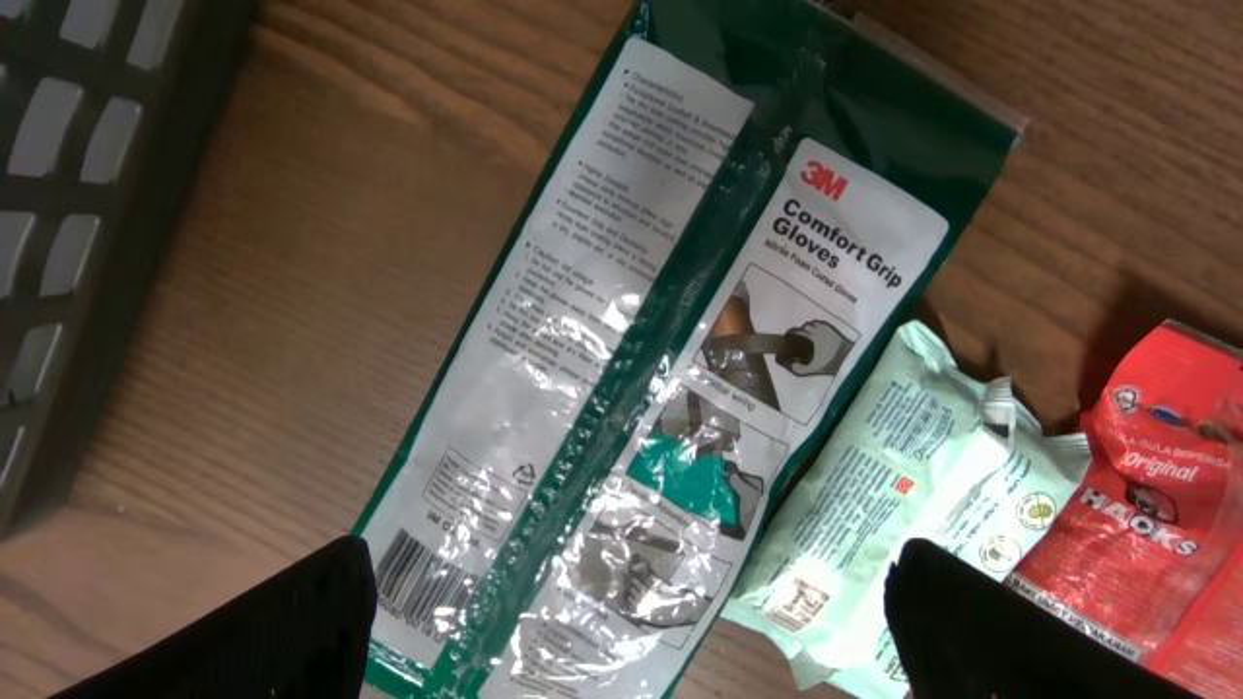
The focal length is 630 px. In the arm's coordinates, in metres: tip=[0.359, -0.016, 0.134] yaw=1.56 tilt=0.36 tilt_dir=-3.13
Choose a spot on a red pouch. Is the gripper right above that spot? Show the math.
Red pouch: at (1133, 552)
Spot straight below the gripper: (627, 410)
Gap right in the image ≈ 0.167 m
Gap up in the image ≈ -0.041 m
Image right, in the arm's axes = (cos(yaw), sin(yaw)) = (cos(1.56), sin(1.56)) = (0.011, 1.000)
Image up, in the arm's axes = (-sin(yaw), cos(yaw)) = (-1.000, 0.011)
Move = gap right · image right + gap up · image up = 0.167 · (0.011, 1.000) + (-0.041) · (-1.000, 0.011) = (0.043, 0.167) m
Goal = tip + move = (0.359, -0.016) + (0.043, 0.167) = (0.402, 0.151) m
Distance to move = √(0.043² + 0.167²) = 0.172 m
Lined up (within 0.02 m)? 0.172 ≥ 0.02, so no
